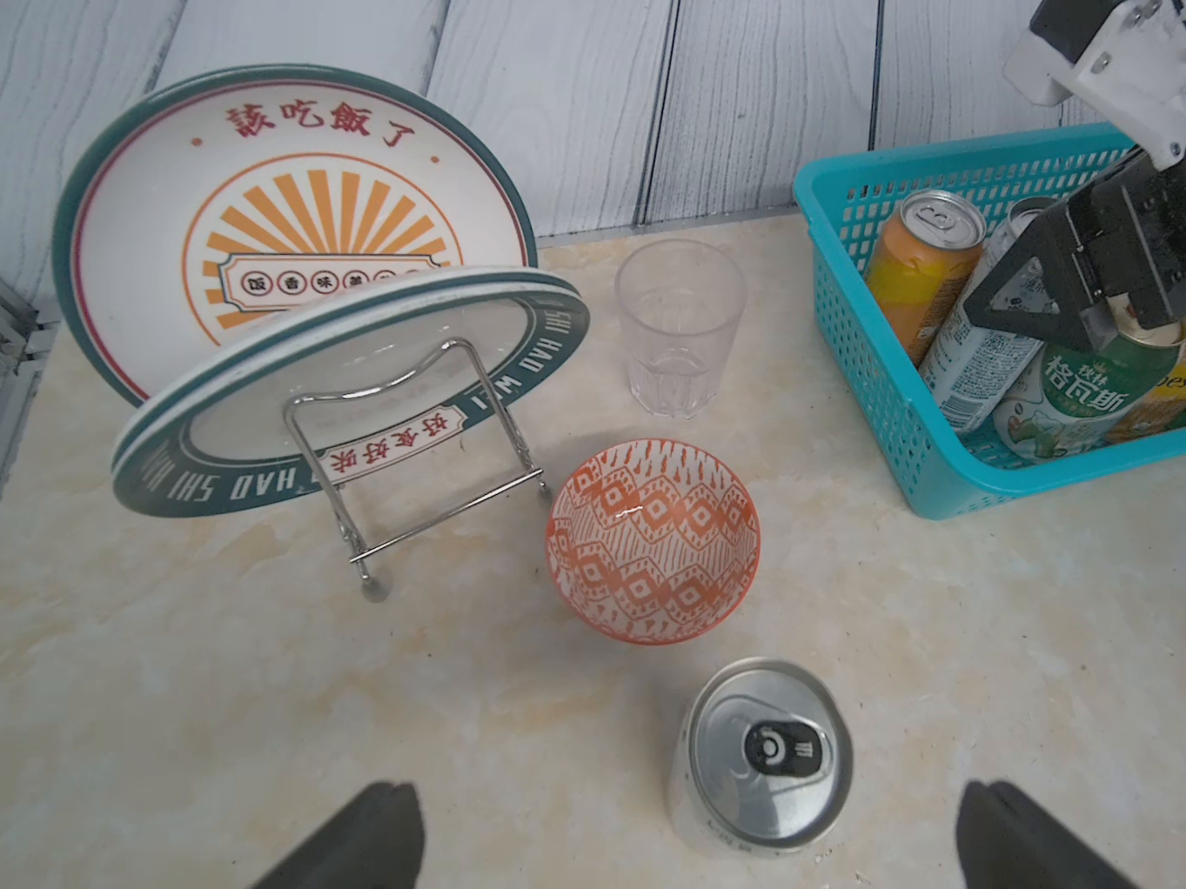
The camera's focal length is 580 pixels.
Would nudging the camera rightward bring the green-and-cream can at column 1082, row 403 closer to the middle of the view?

yes

Wiping the photo from its left edge toward its right edge, which gets reached sooner, the slim white can at column 760, row 754 or the green-and-cream can at column 1082, row 403?

the slim white can

Leaving out the nearer of the green-and-cream can at column 1082, row 403 and the slim white can at column 760, row 754 to the camera, is the slim white can at column 760, row 754 the one left?

no

Would the green-and-cream can at column 1082, row 403 need a longer hook than the slim white can at column 760, row 754 to pull it in to the camera?

yes

